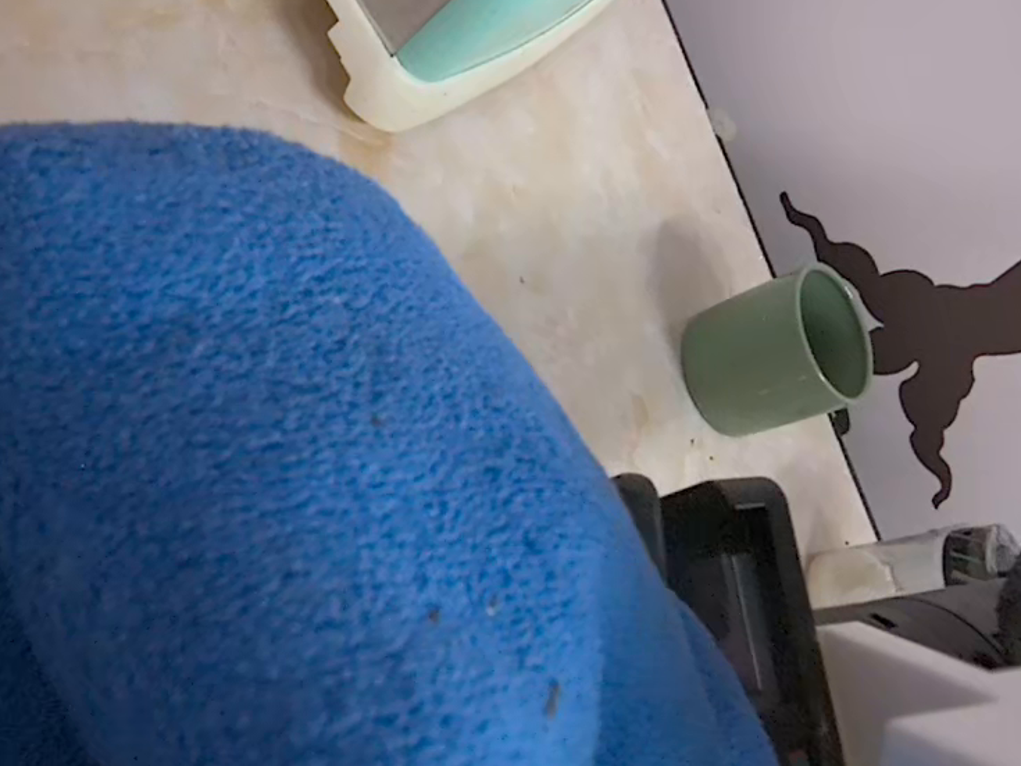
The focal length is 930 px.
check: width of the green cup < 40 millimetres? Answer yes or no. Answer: No.
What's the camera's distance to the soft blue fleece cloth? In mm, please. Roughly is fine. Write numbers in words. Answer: Seventy millimetres.
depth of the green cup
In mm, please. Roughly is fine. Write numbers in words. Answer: Five hundred fifteen millimetres.
